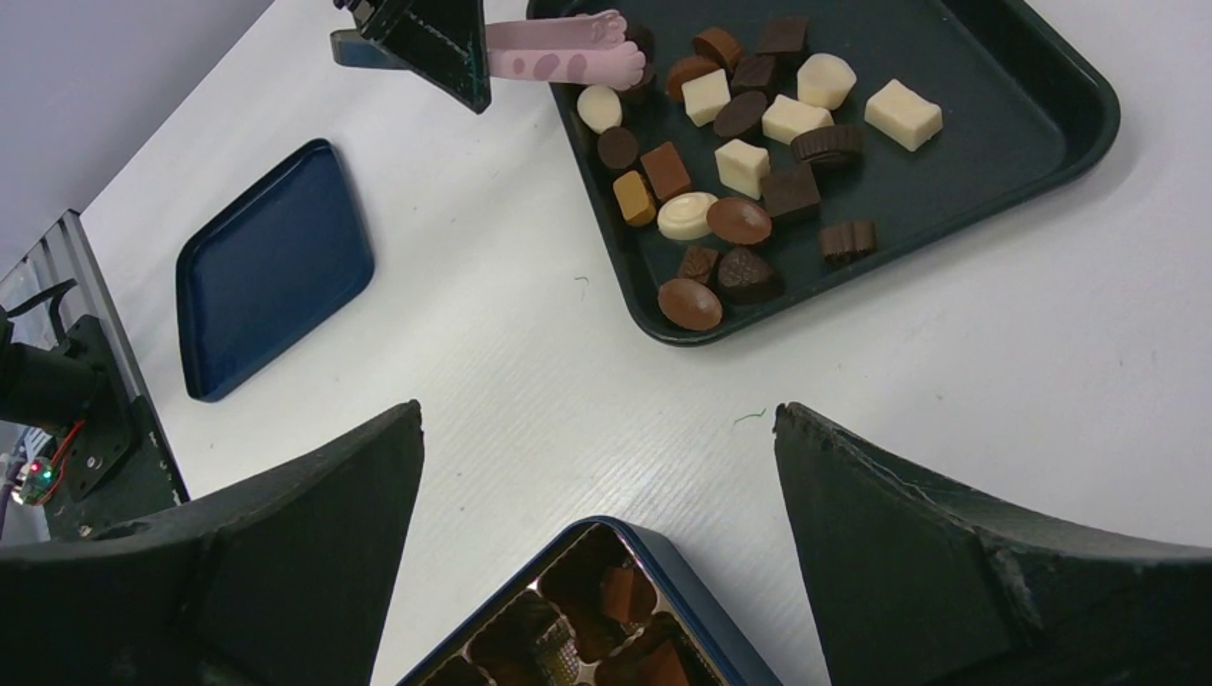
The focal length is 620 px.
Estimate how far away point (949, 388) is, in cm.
27.4
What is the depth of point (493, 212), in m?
0.430
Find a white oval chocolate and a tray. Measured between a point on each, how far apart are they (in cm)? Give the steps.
White oval chocolate: at (683, 213), depth ~ 34.9 cm
Tray: at (275, 263), depth ~ 51.2 cm
Difference across the image ~ 31.9 cm
Depth difference = 51.2 - 34.9 = 16.3 cm
Distance = sqrt(difference across the image**2 + depth difference**2) = sqrt(31.9**2 + 16.3**2) = 35.8 cm
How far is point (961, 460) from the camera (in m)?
0.262
